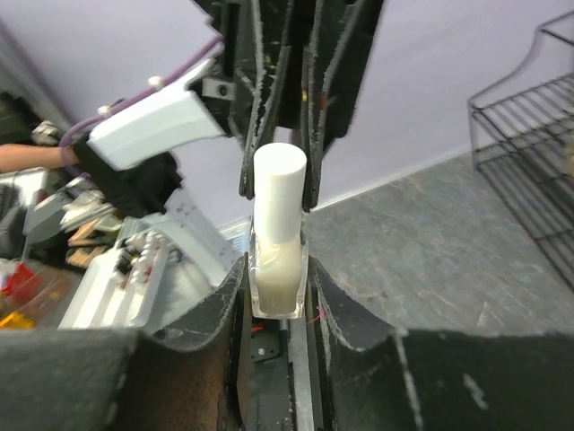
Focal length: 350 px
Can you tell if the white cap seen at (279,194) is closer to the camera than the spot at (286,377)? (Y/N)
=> Y
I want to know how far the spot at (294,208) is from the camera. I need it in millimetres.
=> 111 mm
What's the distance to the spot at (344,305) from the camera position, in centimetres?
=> 10.0 cm
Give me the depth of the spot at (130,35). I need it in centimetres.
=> 64.7 cm
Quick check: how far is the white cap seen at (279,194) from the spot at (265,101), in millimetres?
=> 61 mm
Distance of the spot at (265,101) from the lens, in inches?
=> 5.9 in
